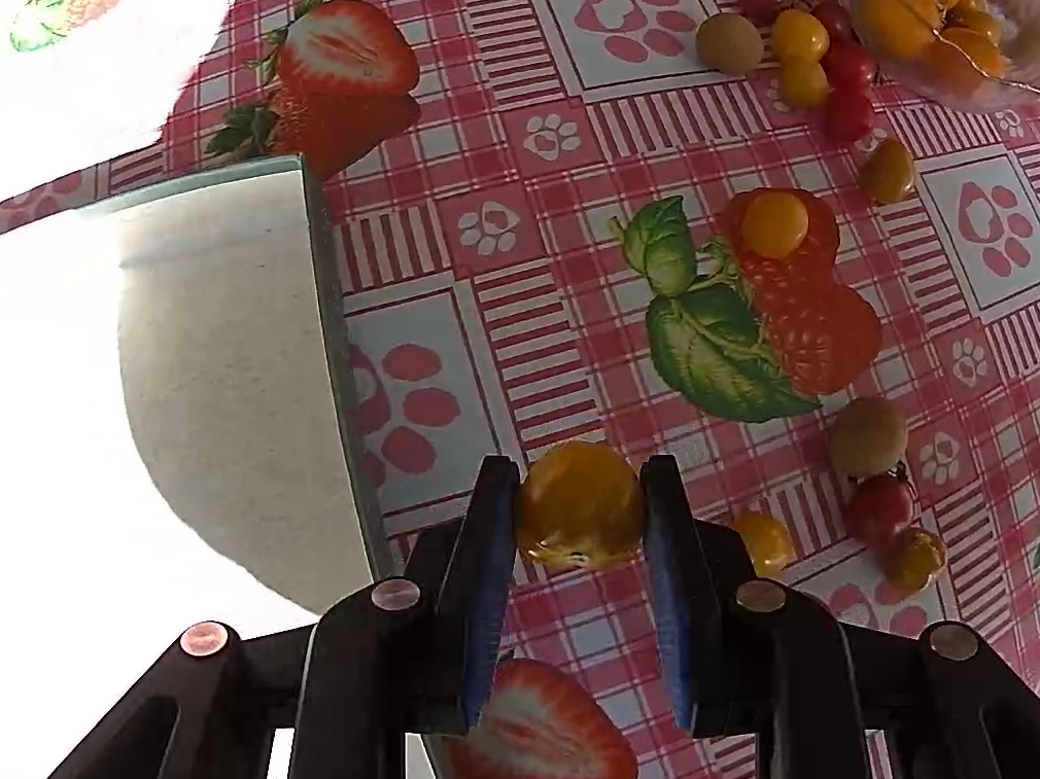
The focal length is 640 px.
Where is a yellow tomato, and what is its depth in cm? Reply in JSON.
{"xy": [580, 502], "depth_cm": 10.5}
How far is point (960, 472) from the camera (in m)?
0.197
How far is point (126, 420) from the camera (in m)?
0.163
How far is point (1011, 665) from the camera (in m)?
0.178
